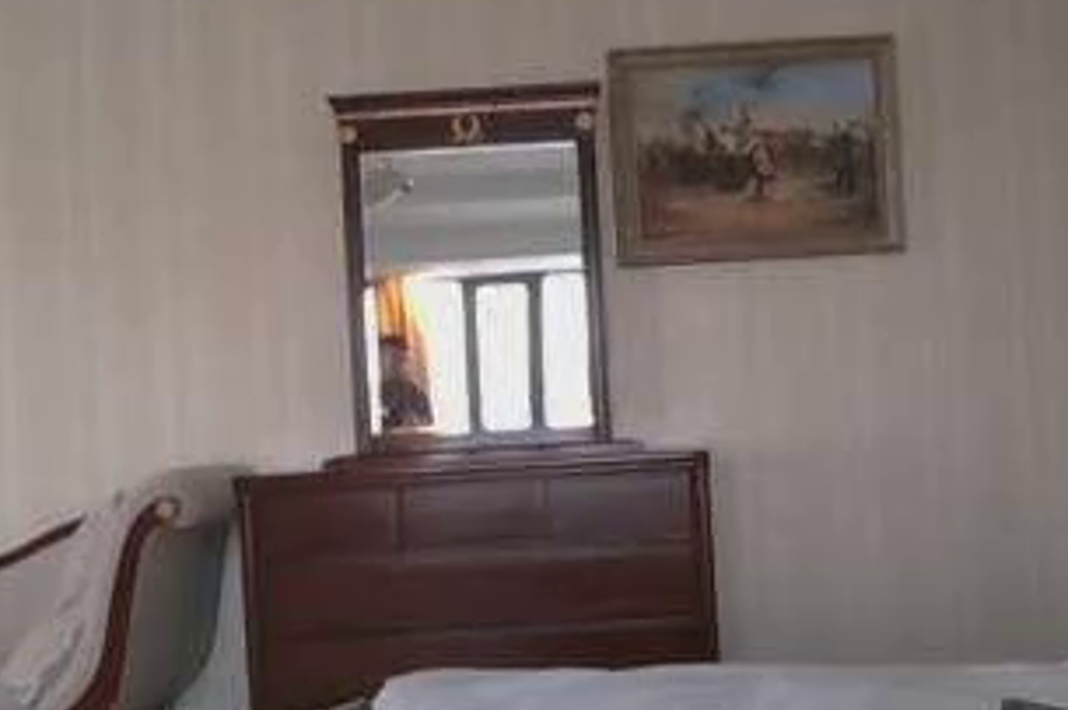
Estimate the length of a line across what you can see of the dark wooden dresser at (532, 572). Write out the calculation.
Actual size ≈ 112.4 cm
Endpoints: (247, 590), (708, 561)
Apparent size = √((708 − 247)² + (590 − 561)²) = 462 px
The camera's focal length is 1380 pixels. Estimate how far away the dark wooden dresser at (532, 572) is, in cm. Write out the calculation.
Distance from the camera = focal length × actual size ÷ apparent size = 1380 × 112.4 ÷ 462 = 335.7 cm
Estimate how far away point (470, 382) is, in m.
3.80
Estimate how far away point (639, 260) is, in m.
3.83
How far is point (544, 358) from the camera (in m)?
3.80
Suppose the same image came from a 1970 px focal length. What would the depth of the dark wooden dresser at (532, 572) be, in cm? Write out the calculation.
Distance from the camera = focal length × actual size ÷ apparent size = 1970 × 112.4 ÷ 462 = 479.3 cm
